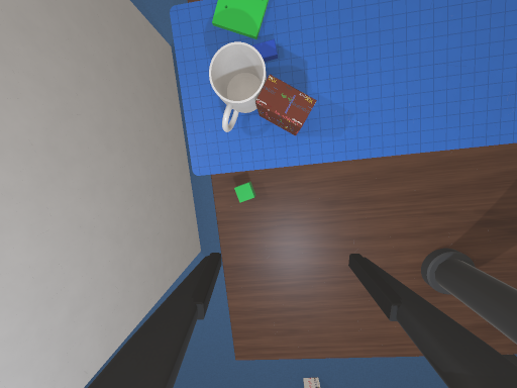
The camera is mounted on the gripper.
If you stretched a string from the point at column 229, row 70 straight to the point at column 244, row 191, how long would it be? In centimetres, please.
22.2
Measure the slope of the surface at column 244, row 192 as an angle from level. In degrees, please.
1
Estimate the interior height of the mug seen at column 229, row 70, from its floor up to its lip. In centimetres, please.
8.6
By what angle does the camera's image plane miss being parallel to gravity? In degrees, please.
81
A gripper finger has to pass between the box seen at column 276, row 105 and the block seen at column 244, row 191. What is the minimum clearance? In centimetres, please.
12.2
